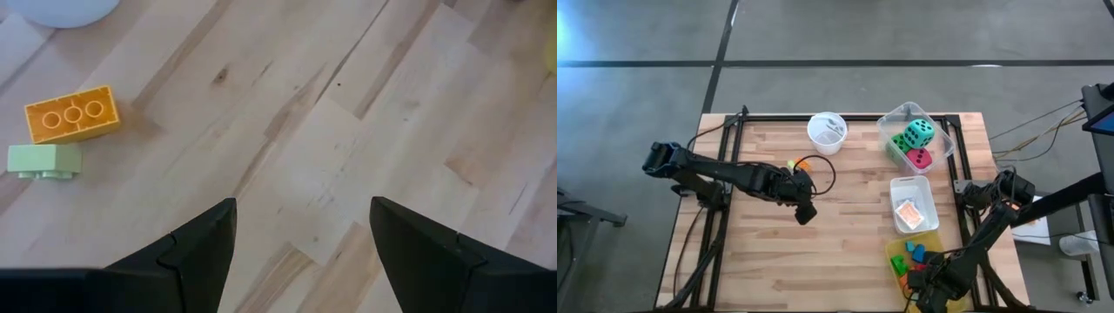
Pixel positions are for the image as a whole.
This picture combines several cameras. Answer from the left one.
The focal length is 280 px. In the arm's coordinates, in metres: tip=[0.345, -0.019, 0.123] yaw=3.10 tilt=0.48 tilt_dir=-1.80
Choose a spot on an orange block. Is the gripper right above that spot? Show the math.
Orange block: at (72, 114)
Spot straight below the gripper: (277, 201)
Gap right in the image ≈ -0.165 m
Gap up in the image ≈ 0.069 m
Image right, in the arm's axes = (cos(yaw), sin(yaw)) = (cos(3.10), sin(3.10)) = (-0.999, 0.042)
Image up, in the arm's axes = (-sin(yaw), cos(yaw)) = (-0.042, -0.999)
Move = gap right × image right + gap up × image up = -0.165 × (-0.999, 0.042) + 0.069 × (-0.042, -0.999) = (0.162, -0.076) m
Goal = tip + move = (0.345, -0.019) + (0.162, -0.076) = (0.507, -0.095) m
Length of the move = √(0.162² + (-0.076)²) = 0.179 m
Lined up (within 0.02 m)? 0.179 ≥ 0.02, so no
